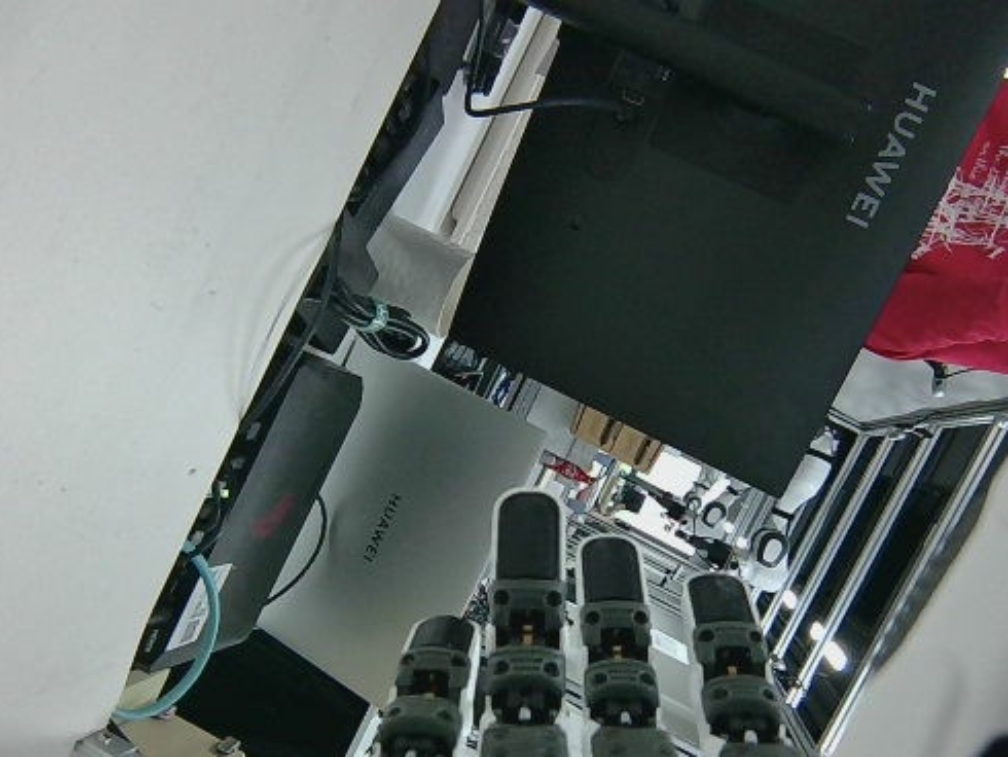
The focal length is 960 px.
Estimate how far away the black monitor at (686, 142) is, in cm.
73.0
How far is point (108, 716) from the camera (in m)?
0.58
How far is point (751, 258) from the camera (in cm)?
71.8
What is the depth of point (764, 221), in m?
0.71
